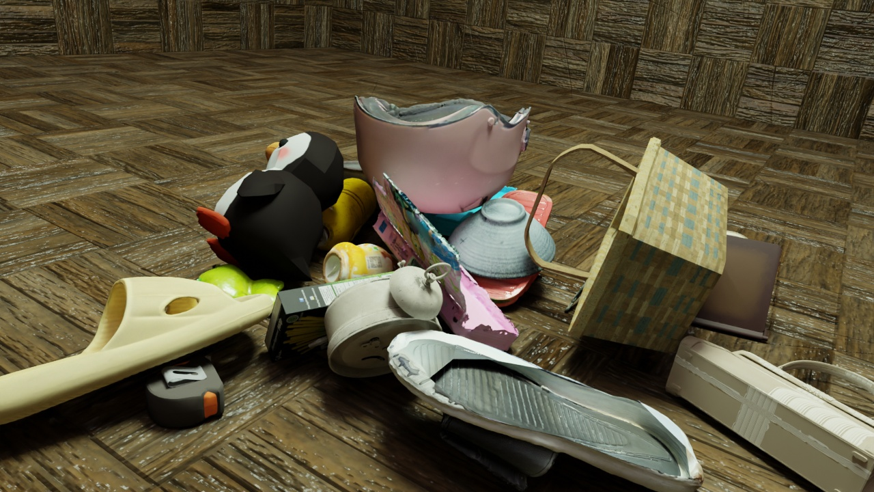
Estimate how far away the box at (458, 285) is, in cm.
68.6
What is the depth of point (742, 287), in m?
0.740
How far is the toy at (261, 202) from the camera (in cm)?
75.3
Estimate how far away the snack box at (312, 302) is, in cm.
61.5
